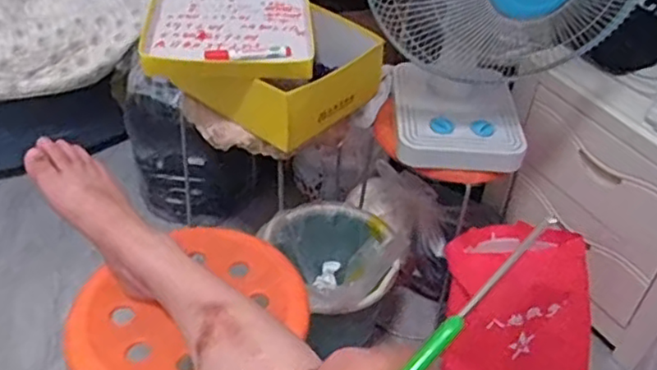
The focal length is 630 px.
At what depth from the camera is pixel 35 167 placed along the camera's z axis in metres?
0.775

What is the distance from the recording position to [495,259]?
1.008 m

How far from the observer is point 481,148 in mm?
1039

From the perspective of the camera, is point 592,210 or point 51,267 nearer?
point 592,210

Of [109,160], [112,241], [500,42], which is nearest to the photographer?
[112,241]

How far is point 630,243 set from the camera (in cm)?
116.1

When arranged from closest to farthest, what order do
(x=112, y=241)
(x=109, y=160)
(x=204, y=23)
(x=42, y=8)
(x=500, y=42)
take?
(x=112, y=241) → (x=204, y=23) → (x=500, y=42) → (x=42, y=8) → (x=109, y=160)

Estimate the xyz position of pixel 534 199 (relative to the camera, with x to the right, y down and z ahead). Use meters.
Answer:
(0.456, 0.032, 1.351)

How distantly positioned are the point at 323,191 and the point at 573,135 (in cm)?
59.9

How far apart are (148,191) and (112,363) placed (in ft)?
2.637

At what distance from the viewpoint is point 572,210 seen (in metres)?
1.261

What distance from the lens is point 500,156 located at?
1030mm

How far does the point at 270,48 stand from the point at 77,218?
43.2cm

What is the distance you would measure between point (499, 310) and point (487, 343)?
0.218ft

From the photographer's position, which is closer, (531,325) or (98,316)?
(98,316)

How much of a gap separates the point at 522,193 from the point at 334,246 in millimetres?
439

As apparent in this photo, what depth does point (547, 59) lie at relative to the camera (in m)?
1.358

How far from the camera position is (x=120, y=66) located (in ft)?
4.985

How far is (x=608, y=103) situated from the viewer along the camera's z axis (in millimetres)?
1162

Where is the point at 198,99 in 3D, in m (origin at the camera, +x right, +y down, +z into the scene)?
(-0.219, -0.148, 1.122)

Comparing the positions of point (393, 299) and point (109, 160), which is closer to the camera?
point (393, 299)

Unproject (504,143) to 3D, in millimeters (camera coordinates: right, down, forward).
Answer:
(302, -71, 1049)

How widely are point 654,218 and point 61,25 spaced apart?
133.4 centimetres
